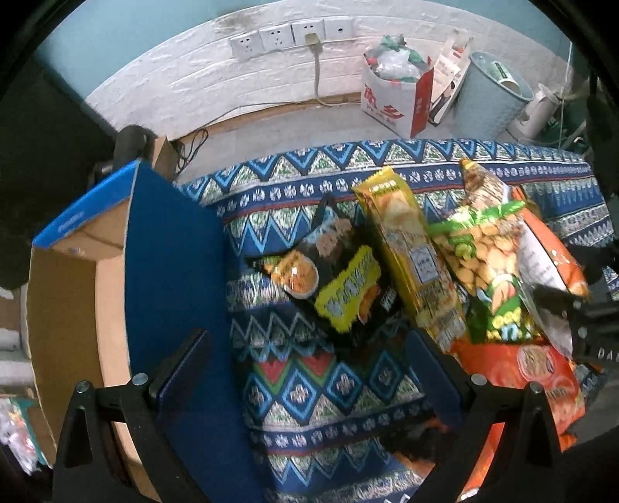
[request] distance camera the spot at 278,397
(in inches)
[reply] 6.3in.
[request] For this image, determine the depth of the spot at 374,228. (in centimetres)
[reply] 16.6cm.
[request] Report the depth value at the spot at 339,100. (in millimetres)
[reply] 674mm.
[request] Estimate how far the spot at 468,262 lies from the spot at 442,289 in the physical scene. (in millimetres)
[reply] 28mm.
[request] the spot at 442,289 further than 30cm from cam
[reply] No.
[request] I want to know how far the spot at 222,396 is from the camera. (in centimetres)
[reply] 14.5cm.
